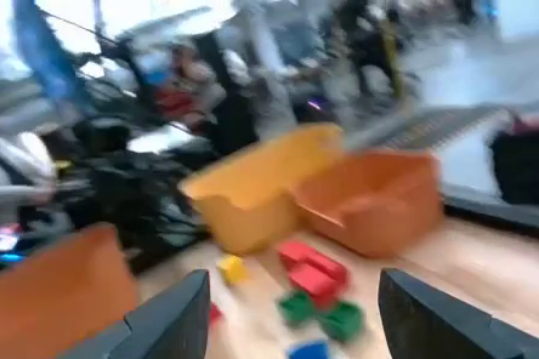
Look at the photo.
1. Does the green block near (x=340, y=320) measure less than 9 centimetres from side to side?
yes
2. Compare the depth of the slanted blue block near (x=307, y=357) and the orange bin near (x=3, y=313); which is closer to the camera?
the slanted blue block
